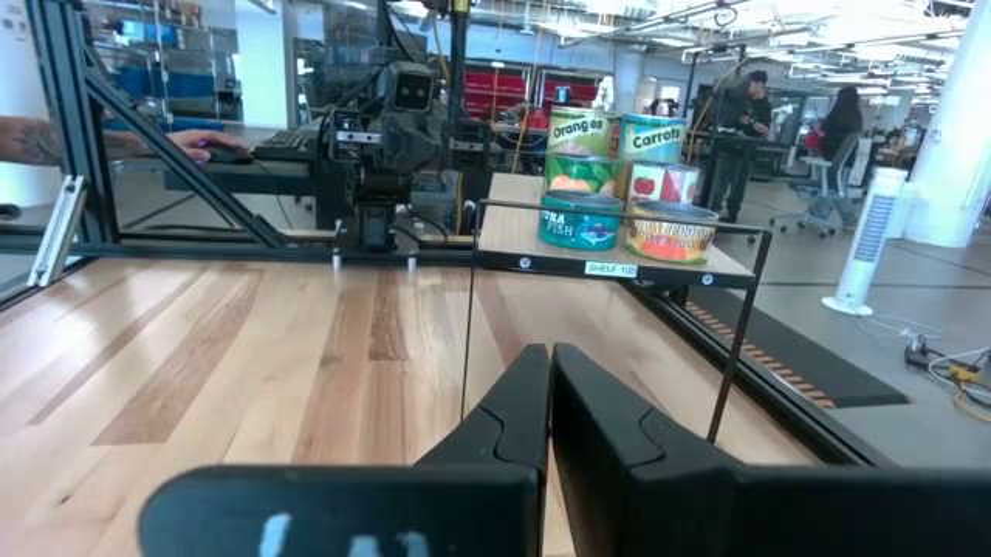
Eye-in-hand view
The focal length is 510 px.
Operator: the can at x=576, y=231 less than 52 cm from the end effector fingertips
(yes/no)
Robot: yes
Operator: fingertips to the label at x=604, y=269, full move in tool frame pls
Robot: 5.9 cm to the right, then 5.9 cm down, then 23.5 cm forward
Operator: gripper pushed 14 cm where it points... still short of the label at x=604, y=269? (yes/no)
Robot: yes
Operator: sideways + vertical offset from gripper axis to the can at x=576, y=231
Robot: 4.2 cm to the right, then 3.8 cm down
